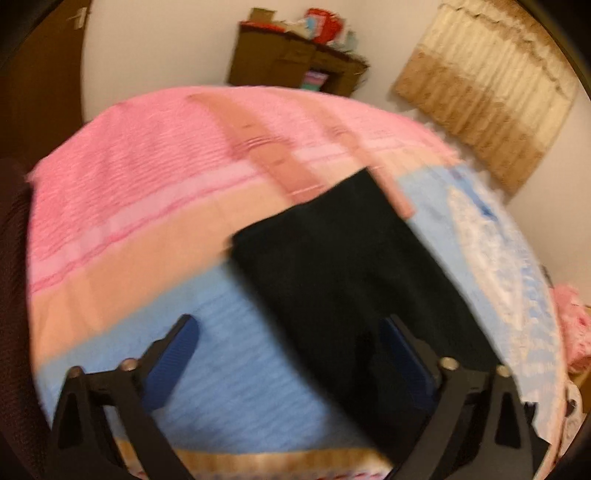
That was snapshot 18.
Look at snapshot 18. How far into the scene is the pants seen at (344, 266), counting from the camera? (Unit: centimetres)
Approx. 13.2 cm
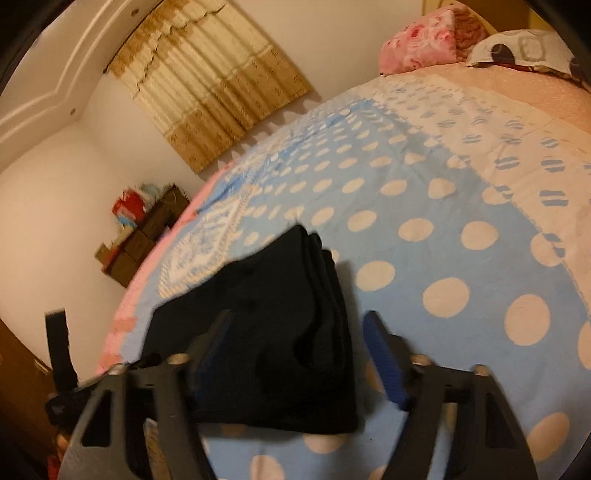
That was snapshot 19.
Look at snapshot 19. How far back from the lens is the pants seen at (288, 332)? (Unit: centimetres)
Approx. 13.2 cm
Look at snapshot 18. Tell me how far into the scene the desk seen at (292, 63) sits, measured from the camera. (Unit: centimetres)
Approx. 116.5 cm
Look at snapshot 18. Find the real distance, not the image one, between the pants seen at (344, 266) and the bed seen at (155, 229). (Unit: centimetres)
Approx. 12.0 cm
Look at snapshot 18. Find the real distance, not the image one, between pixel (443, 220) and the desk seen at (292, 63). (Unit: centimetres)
Approx. 156.7 cm
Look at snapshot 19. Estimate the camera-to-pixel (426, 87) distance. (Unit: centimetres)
Approx. 38.5 cm
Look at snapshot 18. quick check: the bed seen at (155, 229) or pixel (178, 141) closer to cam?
The bed seen at (155, 229)
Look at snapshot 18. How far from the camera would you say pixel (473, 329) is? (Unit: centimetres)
Approx. 14.4 cm
